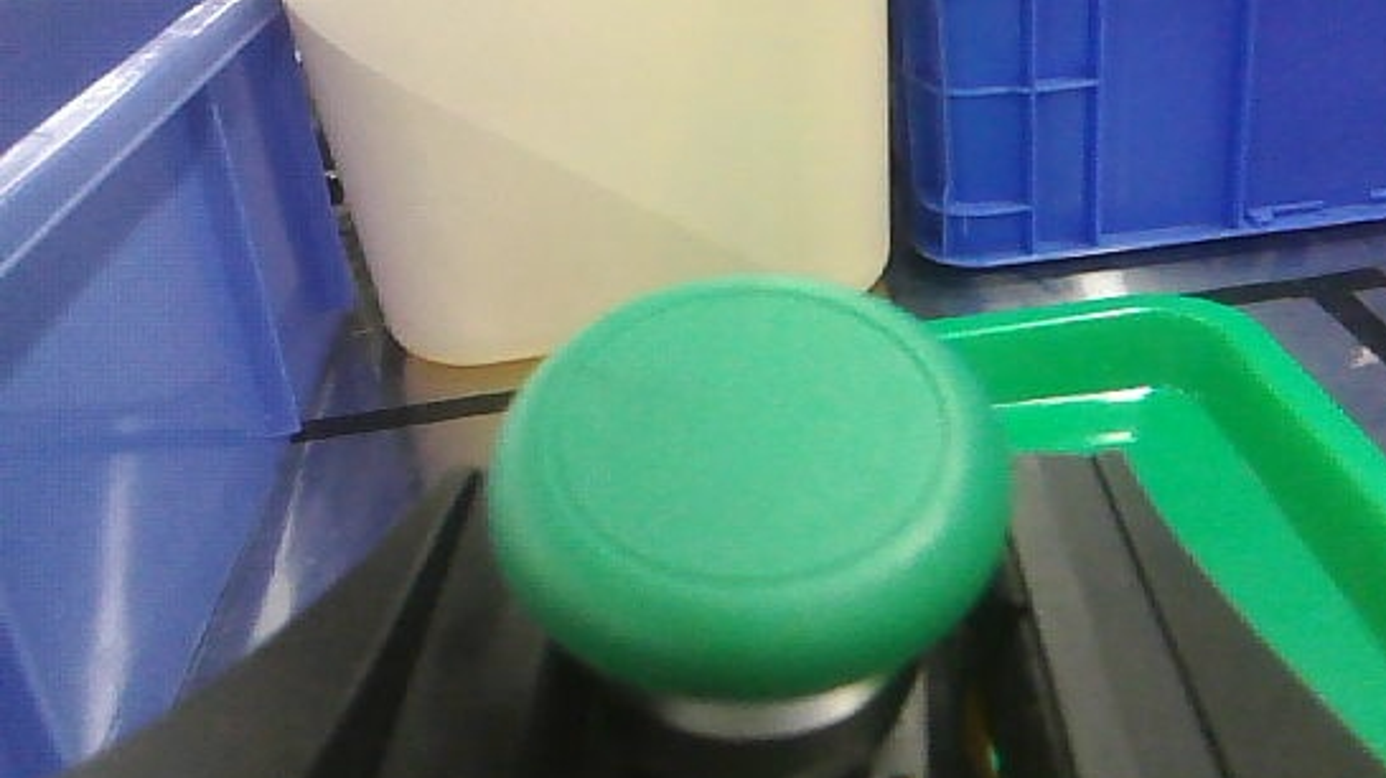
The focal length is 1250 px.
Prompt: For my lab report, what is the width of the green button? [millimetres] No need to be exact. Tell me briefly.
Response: Somewhere near 35 mm.

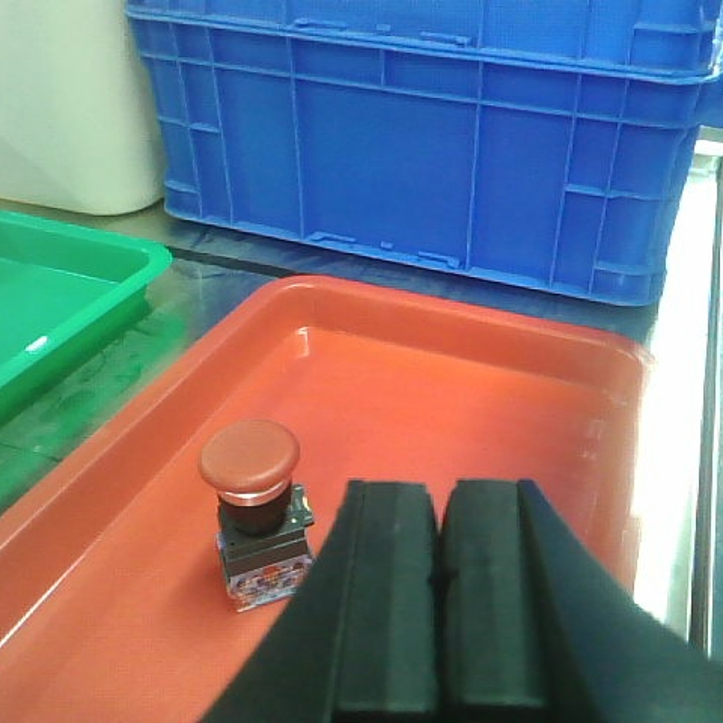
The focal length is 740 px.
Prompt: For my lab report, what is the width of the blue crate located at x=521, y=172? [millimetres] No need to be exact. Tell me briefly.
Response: Somewhere near 157 mm.

